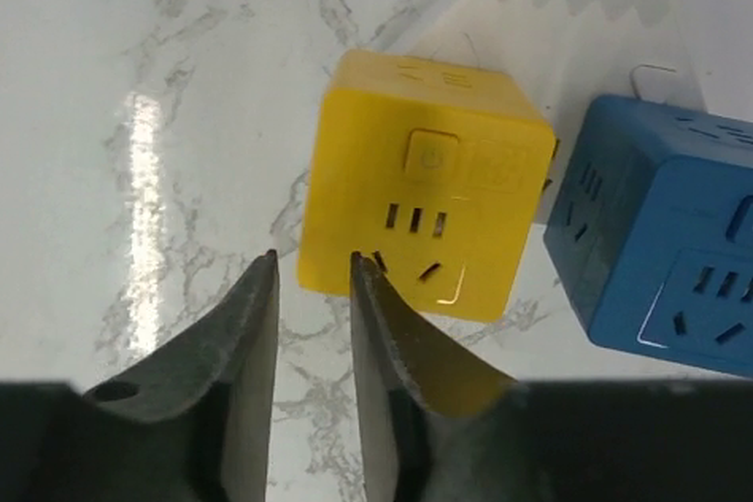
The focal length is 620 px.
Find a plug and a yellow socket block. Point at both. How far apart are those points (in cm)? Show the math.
Plug: at (690, 234), depth ≈ 15.6 cm
Yellow socket block: at (431, 151), depth ≈ 15.4 cm
Gap in the image plane ≈ 6.9 cm
Depth gap = 15.6 − 15.4 = 0.2 cm
Total distance = √(gap in the image plane² + depth gap²) = √(6.9² + 0.2²) = 6.9 cm
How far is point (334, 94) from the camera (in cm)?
15.3
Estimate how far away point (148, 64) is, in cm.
25.1
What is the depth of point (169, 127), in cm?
25.4
